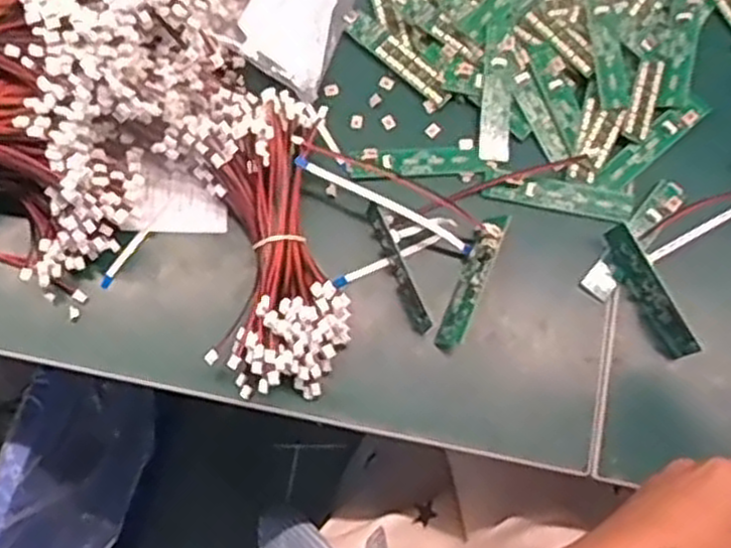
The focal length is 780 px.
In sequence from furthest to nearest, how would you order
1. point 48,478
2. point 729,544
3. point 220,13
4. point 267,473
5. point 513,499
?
point 267,473 → point 48,478 → point 513,499 → point 220,13 → point 729,544

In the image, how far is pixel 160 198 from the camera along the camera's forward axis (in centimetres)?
47.3

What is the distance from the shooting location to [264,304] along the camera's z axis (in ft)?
1.388

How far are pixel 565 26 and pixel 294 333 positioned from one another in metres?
0.257

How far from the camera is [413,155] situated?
1.613ft

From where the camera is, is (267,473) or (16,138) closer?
(16,138)

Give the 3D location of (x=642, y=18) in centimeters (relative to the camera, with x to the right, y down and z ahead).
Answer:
(16.8, -15.6, 51.1)

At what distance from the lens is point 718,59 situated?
1.704 ft

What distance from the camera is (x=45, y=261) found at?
43.4 cm

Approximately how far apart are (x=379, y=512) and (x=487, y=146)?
27.6cm

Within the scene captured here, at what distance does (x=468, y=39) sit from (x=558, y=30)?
0.180ft

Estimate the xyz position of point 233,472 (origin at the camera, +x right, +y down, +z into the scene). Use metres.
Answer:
(-0.170, 0.256, 0.977)

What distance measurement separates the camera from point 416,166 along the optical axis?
489 millimetres

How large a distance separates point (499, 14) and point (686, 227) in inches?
6.75

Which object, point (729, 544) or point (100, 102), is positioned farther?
point (100, 102)

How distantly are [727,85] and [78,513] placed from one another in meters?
0.628

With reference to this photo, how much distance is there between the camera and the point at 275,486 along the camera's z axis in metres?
0.995

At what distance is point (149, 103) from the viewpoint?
1.427 ft

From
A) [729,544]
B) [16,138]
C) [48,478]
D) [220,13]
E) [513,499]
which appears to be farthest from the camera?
[48,478]

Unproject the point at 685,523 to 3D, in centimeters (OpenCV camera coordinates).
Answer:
(13.3, 10.5, 34.0)

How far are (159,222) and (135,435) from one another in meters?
0.323

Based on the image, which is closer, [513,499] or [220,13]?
[220,13]

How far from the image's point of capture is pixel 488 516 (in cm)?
54.5
